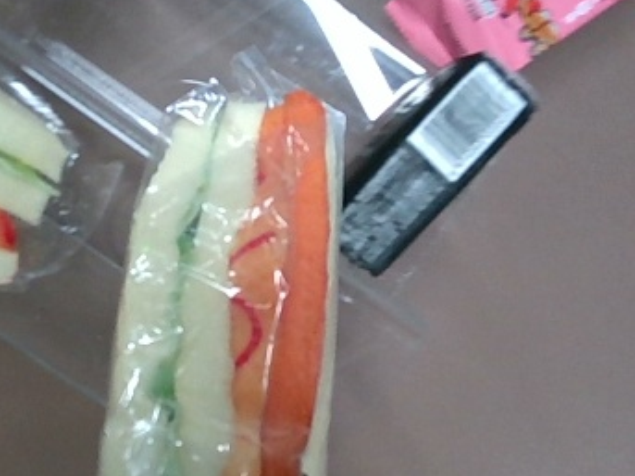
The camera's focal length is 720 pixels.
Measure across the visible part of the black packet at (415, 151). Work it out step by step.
Physical size: about 3.3 cm
Edges: (387, 124), (458, 192)
Size in pixels = sqrt((458 - 387)^2 + (192 - 124)^2) = 98 px
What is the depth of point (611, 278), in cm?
37.3
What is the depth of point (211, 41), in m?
0.35
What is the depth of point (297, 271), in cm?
14.6
